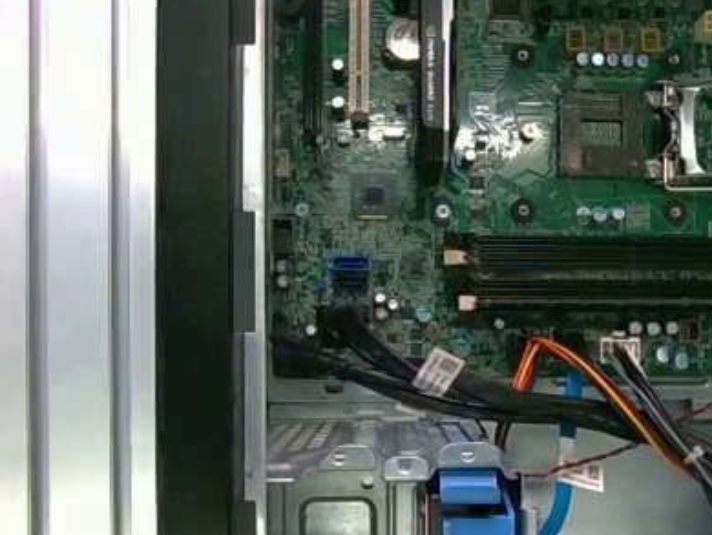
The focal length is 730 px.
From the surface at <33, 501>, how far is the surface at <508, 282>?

25.5 cm.

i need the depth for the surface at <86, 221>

37.4 cm.

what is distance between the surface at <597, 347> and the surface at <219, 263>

19.6 cm.

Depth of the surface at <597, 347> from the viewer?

31.9 cm.

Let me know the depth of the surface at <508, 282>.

33.6 cm.

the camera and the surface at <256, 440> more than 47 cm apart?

Nope.

